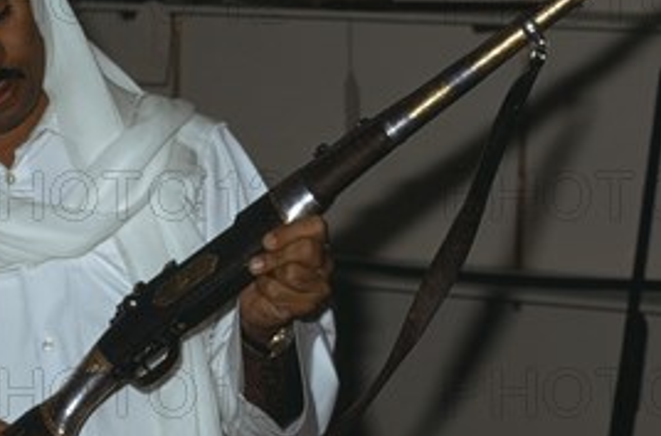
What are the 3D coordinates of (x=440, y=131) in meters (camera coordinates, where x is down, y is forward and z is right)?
(-0.20, 4.38, 0.26)

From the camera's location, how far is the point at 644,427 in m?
4.27

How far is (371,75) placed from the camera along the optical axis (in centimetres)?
441

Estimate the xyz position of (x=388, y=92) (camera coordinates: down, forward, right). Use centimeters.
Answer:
(-30, 440, 14)

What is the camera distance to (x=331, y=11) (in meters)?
4.27

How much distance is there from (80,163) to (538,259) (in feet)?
8.77

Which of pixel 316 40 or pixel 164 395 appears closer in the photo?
pixel 164 395

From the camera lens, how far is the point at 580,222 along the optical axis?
171 inches

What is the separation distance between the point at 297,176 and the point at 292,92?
9.18 ft

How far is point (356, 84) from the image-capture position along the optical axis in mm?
4407

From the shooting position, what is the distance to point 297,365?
5.70 ft

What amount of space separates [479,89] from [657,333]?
694 millimetres

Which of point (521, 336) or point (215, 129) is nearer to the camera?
point (215, 129)

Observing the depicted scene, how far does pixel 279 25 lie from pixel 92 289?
8.85 ft

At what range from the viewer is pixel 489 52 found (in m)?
1.70

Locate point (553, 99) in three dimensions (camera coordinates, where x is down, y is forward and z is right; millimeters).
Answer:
(-270, 4295, 508)

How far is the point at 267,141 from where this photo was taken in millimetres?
4518

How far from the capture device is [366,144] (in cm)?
172

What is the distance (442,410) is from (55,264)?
8.88ft

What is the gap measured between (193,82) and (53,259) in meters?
2.80
